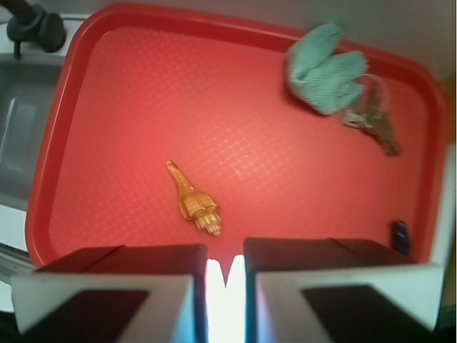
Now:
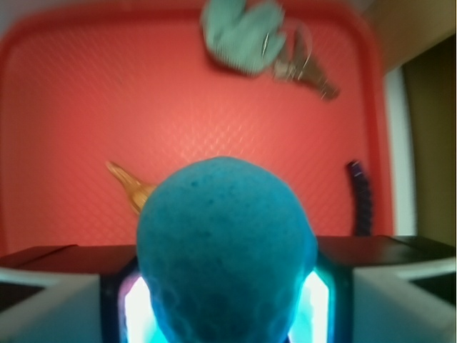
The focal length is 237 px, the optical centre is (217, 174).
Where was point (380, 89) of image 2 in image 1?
[441, 159]
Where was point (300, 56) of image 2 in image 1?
[372, 108]
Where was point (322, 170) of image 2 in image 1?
[367, 222]
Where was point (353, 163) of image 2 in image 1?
[399, 222]
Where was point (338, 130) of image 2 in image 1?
[391, 187]
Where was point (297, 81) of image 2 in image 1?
[364, 130]
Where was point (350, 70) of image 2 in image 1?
[416, 132]
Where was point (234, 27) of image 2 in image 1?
[319, 67]
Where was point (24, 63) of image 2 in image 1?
[114, 49]
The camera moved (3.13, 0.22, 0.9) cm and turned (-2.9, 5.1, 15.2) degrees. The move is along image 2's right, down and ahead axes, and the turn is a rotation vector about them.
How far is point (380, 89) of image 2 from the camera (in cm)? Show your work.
In image 1: (441, 159)
Lens distortion: too large to triangulate
Depth ≈ 23.3 cm
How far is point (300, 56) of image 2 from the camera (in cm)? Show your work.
In image 1: (372, 108)
Lens distortion: too large to triangulate
Depth ≈ 23.6 cm
